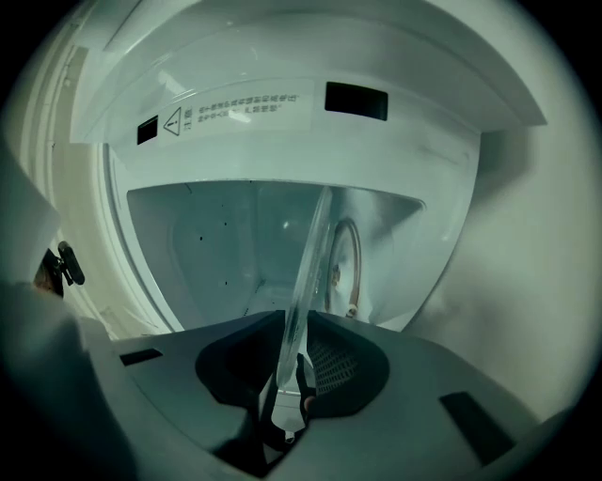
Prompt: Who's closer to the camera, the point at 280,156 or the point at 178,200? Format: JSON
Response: {"estimate": "point at 280,156"}

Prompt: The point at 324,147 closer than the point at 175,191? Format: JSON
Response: {"estimate": true}

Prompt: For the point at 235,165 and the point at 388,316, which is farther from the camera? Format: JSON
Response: {"estimate": "point at 388,316"}

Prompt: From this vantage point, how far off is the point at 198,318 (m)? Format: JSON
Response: {"estimate_m": 0.141}

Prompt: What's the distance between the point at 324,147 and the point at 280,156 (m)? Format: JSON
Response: {"estimate_m": 0.015}

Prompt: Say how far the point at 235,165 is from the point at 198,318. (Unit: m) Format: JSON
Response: {"estimate_m": 0.185}

